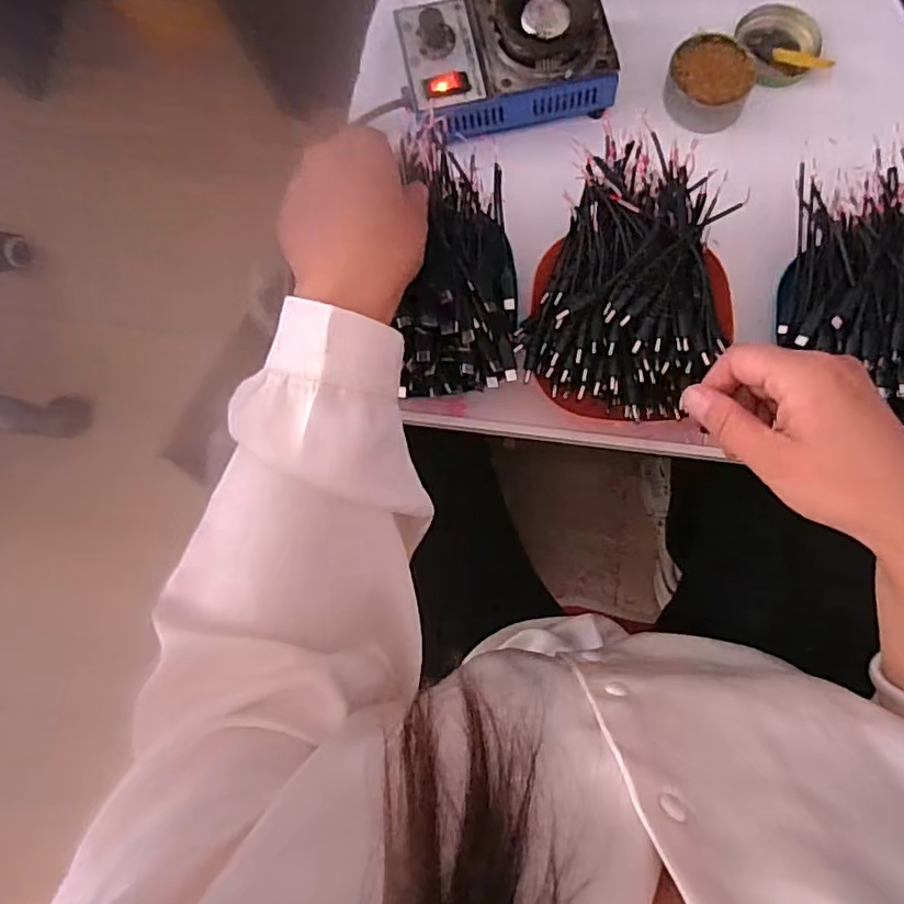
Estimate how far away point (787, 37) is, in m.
0.502
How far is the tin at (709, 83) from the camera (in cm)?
49.4
